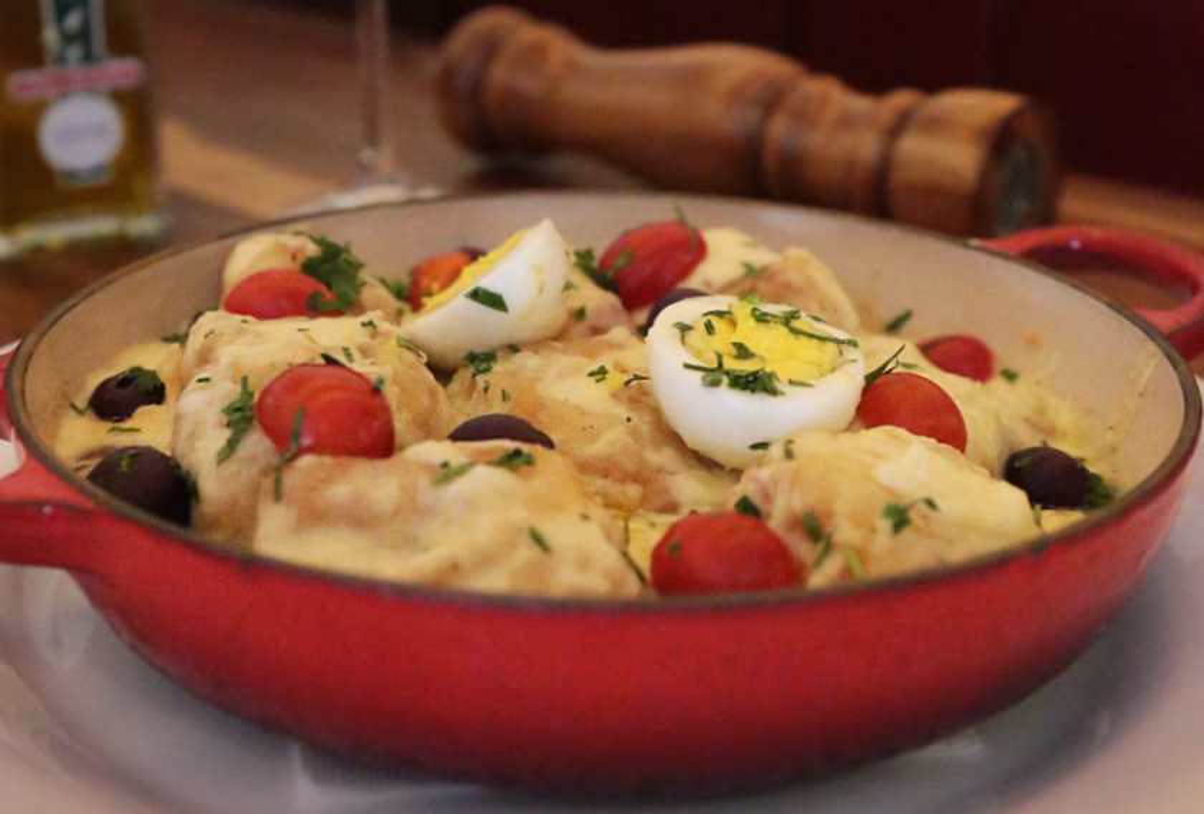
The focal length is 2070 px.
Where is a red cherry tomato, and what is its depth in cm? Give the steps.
Pixel: (721, 556)
Endpoints: (652, 555), (793, 558)
Size in the image = √((793 - 652)² + (558 - 555)²) = 141 px
Physical size ≈ 2.6 cm
Distance from the camera = focal length × physical size / size in the image = 2070 × 2.6 / 141 = 38.2 cm
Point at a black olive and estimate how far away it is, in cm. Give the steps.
Pixel: (146, 482)
Endpoints: (101, 460), (191, 503)
Size in the image = √((191 - 101)² + (503 - 460)²) = 100 px
Physical size ≈ 2.0 cm
Distance from the camera = focal length × physical size / size in the image = 2070 × 2.0 / 100 = 41.4 cm
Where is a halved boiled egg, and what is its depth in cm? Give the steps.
Pixel: (750, 376)
Endpoints: (650, 367), (862, 384)
Size in the image = √((862 - 650)² + (384 - 367)²) = 213 px
Physical size ≈ 4.5 cm
Distance from the camera = focal length × physical size / size in the image = 2070 × 4.5 / 213 = 43.7 cm
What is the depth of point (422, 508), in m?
0.374
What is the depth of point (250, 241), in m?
0.524
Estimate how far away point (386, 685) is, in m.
0.352
